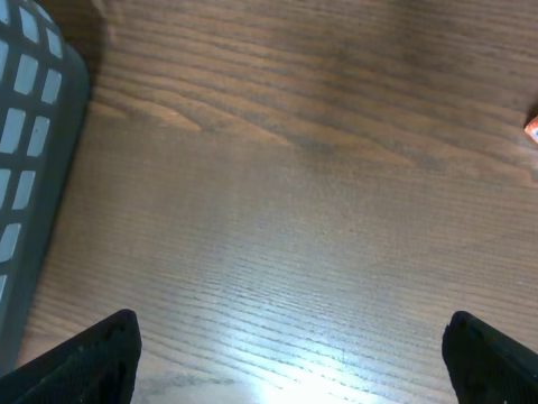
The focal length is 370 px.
Query: teleop check: sideways distance from claw to the grey lattice basket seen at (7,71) in cm? Roughly is fine. Count right as positive.
Result: -16
Query: camera to the grey lattice basket distance pls
Measure in cm. Roughly is fine.
Result: 20
